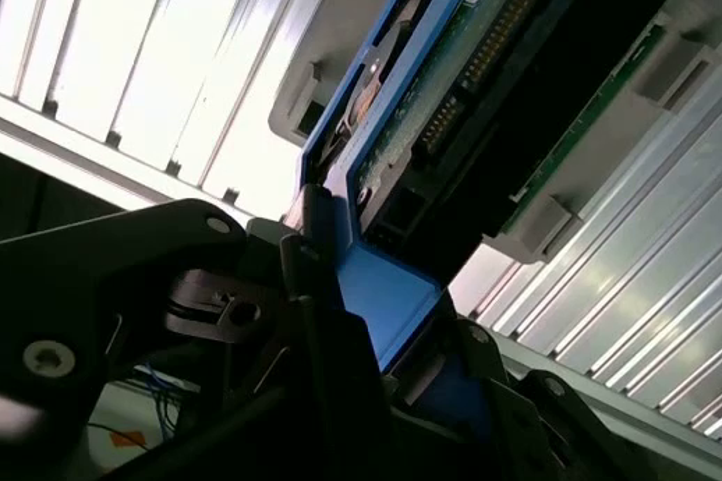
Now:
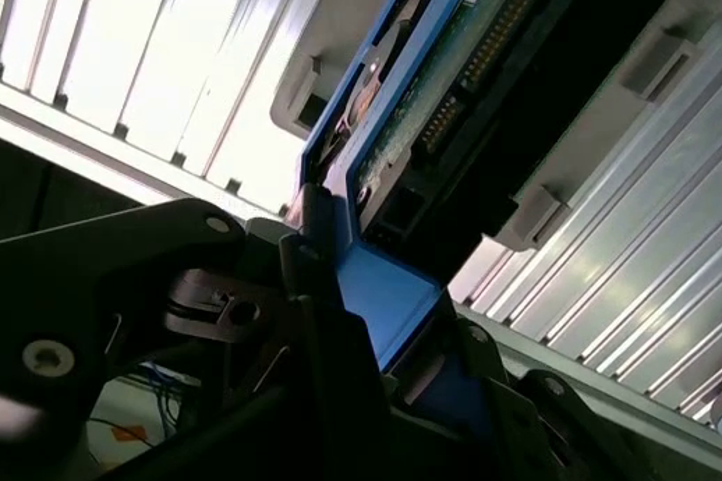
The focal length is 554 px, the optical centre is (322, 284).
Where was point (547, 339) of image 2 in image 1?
[555, 353]
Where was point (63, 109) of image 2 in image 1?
[52, 116]
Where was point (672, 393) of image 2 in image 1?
[684, 408]
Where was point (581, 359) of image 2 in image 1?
[590, 373]
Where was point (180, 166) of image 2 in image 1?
[175, 175]
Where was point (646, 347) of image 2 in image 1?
[657, 361]
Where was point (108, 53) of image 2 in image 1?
[99, 58]
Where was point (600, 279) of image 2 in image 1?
[611, 291]
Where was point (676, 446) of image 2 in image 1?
[687, 462]
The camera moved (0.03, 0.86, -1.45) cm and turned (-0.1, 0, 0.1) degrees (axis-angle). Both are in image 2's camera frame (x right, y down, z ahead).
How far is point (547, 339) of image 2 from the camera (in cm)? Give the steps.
Match in image 1: (555, 353)
Lens distortion: small
With the camera's turn undone = (555, 353) rotated by (0.1, 0, -0.1) degrees = (555, 352)
Shift in y = 352 - 339 = 13 px
Pixels from centre = 352 - 284 = 68 px
Depth = (focal length · move down - pixels from centre · move ahead) / shift = (554 · 0.86 - 68 · (-1.45)) / 13 = (476.44 - (-98.6)) / 13 = 575.04 / 13 = 44.2 cm
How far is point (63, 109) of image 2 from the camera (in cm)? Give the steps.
Match in image 1: (52, 116)
Lens distortion: small
With the camera's turn undone = (52, 116) rotated by (0.1, 0, -0.1) degrees = (52, 115)
Shift in x = 52 - 63 = -11 px
Pixels from centre = 52 - 322 = -270 px
Depth = (focal length · move right - pixels from centre · move ahead) / shift = (554 · 0.03 - (-270) · (-1.45)) / (-11) = (16.62 - 391.5) / (-11) = -374.88 / (-11) = 34.1 cm
